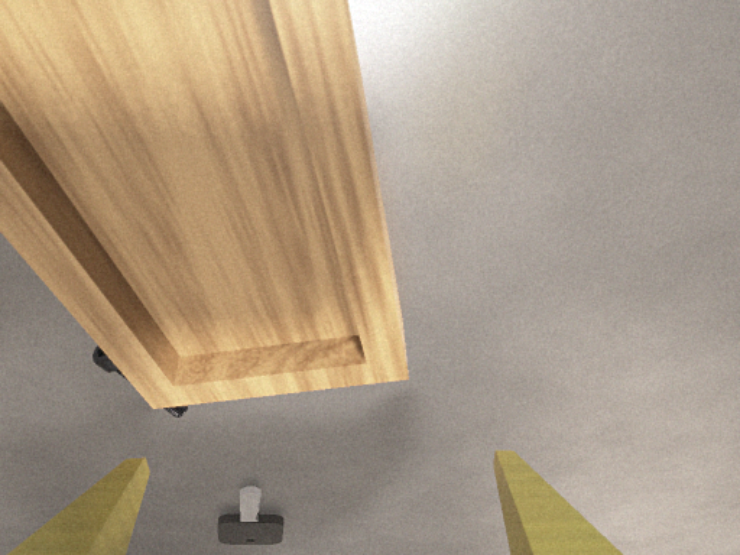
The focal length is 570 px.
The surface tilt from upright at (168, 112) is 90°.
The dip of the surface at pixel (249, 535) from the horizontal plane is 0°.
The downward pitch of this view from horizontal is 42°.
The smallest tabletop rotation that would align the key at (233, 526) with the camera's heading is 11°.
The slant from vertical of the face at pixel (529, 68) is 90°.
